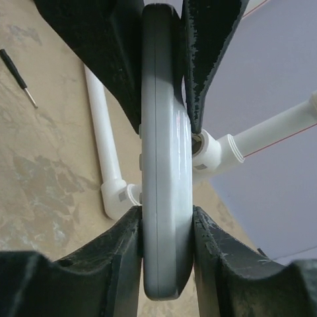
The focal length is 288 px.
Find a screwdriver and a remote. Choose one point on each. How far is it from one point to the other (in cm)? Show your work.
Screwdriver: at (18, 76), depth ≈ 34.6 cm
Remote: at (167, 165), depth ≈ 11.6 cm
Difference in the image plane ≈ 21.3 cm
Depth difference = 34.6 − 11.6 = 23.0 cm
Total distance = √(difference in the image plane² + depth difference²) = √(21.3² + 23.0²) = 31.3 cm
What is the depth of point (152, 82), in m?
0.115
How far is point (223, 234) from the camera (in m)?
0.100
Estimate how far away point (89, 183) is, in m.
0.369
